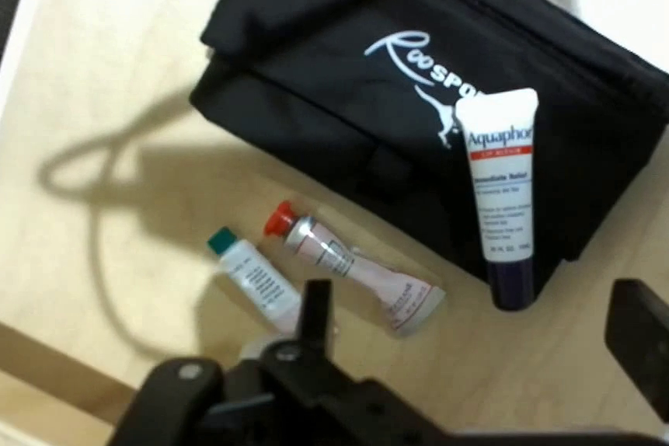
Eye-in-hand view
Question: What width must the gripper clear to close on the dark blue cap at [509, 276]?
Answer: approx. 1.6 cm

Question: hey which is further back, the small tube at [409, 297] or the dark blue cap at [509, 276]
Answer: the small tube

